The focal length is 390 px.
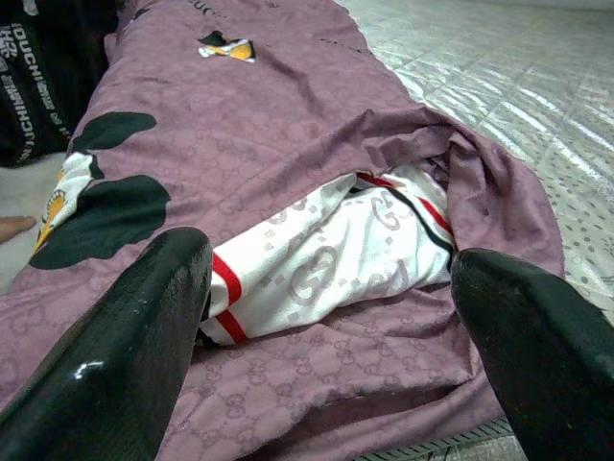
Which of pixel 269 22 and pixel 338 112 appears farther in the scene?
pixel 269 22

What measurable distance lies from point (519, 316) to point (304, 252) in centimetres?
15.6

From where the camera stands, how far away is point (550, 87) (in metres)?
0.709

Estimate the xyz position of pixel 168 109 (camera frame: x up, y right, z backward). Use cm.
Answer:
(13.4, -16.1, -43.3)

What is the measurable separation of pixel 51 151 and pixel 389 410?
1.145 meters

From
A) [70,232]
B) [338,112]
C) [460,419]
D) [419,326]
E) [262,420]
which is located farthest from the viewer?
[338,112]

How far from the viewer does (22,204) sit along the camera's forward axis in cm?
89.6

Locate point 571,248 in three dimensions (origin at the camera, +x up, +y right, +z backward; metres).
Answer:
(-0.017, 0.238, -0.353)

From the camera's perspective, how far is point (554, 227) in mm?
239

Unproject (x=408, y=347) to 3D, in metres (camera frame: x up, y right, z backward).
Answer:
(-0.068, 0.055, -0.222)

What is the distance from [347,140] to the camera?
0.951 feet

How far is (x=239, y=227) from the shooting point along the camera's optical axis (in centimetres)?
20.9

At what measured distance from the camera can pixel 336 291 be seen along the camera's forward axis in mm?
236

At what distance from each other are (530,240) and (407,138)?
0.117m

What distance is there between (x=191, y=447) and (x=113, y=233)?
0.545 ft

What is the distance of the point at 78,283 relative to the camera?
236 mm

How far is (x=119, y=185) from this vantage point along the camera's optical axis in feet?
0.981

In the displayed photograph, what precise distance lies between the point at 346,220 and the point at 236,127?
0.215 meters

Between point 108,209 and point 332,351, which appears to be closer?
point 332,351

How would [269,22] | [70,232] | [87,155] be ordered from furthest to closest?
[269,22], [87,155], [70,232]

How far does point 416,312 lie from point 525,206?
0.095 meters

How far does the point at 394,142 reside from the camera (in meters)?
0.304

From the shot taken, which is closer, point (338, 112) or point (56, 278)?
point (56, 278)
